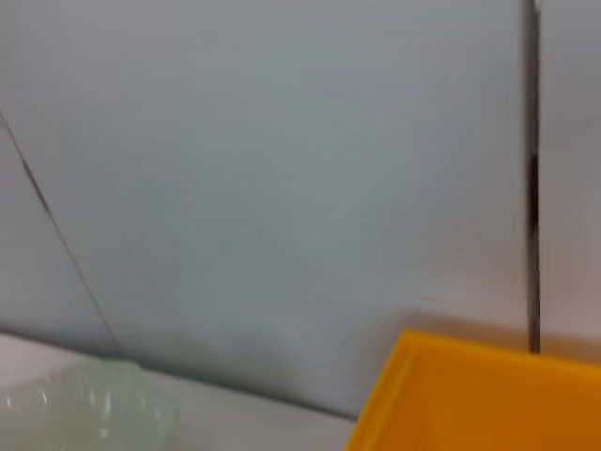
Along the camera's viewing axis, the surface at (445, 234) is 32.5 centimeters out.
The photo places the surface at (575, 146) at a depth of 27.0 centimeters.
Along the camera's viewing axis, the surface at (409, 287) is 35.7 centimeters out.
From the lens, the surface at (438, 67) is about 27.6 centimeters away.
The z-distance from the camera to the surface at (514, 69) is 26.1 centimeters.
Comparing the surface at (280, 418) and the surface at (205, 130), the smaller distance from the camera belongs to the surface at (205, 130).
